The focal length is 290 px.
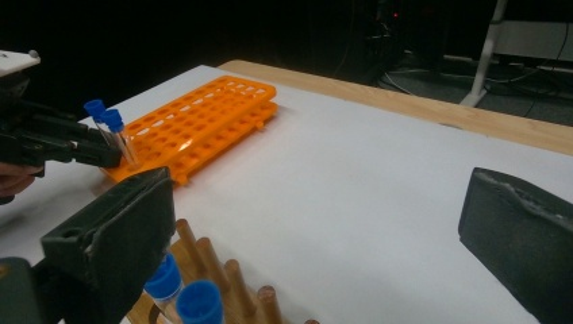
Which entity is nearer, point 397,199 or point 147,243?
point 147,243

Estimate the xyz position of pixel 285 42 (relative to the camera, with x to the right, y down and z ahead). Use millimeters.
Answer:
(0, -682, 1677)

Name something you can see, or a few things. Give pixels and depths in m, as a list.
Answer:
- orange rack (195, 126): 0.375 m

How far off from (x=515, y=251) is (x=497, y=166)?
0.298 metres

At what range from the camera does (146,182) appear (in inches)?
2.95

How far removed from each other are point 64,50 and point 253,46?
3.380 feet

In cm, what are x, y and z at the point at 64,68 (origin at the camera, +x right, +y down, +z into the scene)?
(-66.7, -28.2, 87.7)

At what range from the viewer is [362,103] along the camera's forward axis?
495 mm

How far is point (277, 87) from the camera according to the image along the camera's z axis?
543mm

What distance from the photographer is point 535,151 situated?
1.055 ft

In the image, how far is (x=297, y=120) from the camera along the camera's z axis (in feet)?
1.448

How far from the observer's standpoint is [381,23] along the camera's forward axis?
1.815 meters

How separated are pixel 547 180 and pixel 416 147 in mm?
126

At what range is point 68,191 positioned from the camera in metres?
0.384

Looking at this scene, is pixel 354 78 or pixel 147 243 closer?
pixel 147 243

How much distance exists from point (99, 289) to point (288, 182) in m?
0.285

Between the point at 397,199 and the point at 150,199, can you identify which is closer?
the point at 150,199

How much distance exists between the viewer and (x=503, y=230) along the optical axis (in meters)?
0.072
